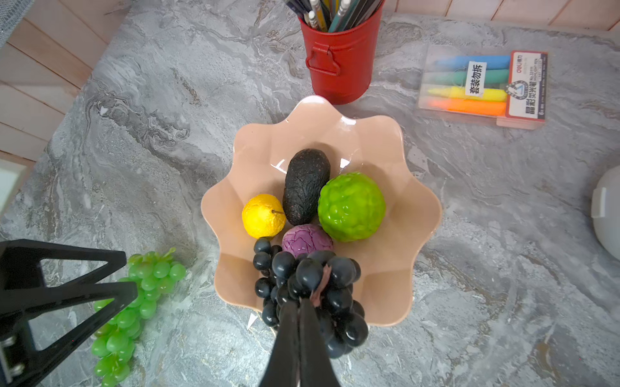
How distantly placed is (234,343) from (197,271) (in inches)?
4.10

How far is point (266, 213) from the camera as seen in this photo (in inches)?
9.54

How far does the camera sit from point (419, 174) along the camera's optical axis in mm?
279

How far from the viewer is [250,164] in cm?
29.0

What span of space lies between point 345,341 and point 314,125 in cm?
22.9

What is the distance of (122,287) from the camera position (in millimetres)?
177

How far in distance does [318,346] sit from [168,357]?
0.33 metres

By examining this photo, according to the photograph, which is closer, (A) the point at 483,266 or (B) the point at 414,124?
(A) the point at 483,266

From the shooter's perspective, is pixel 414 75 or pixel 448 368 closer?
pixel 448 368

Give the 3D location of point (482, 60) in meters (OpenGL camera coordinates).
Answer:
(0.244, 0.157, -0.280)

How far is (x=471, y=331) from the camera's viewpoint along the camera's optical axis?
0.750ft

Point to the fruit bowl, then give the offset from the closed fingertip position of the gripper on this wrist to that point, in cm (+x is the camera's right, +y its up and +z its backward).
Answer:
[386, 140], offset (10.4, 10.2, -14.8)

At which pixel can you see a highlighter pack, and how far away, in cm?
[480,87], 27.1 cm

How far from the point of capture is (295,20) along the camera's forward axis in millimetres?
392

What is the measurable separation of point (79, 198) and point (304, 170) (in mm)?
435

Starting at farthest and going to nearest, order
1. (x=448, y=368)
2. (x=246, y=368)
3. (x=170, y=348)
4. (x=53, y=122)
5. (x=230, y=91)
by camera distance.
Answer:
(x=53, y=122)
(x=230, y=91)
(x=170, y=348)
(x=246, y=368)
(x=448, y=368)

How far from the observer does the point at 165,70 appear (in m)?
0.43

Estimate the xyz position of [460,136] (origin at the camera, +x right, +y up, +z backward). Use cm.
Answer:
(21.6, 6.4, -27.9)

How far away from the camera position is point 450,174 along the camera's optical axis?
0.888ft
